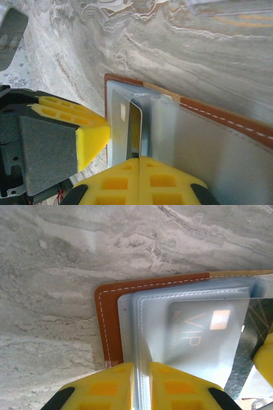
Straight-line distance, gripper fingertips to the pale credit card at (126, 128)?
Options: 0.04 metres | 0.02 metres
0.04 metres
